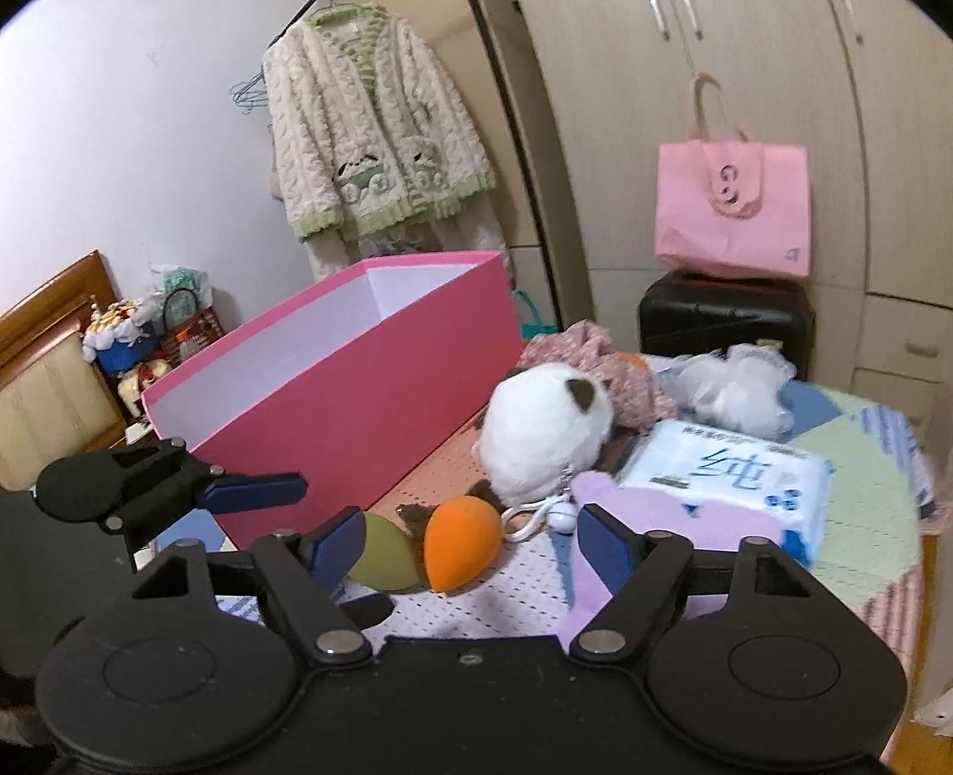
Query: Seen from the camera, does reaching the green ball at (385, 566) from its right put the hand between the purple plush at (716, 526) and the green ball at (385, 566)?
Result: Yes.
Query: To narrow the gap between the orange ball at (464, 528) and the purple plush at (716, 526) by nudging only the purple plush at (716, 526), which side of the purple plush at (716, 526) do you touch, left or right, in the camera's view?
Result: Right.
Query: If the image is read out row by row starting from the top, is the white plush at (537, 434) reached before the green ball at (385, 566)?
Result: Yes.
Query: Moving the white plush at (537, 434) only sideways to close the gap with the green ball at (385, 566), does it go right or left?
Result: Left.
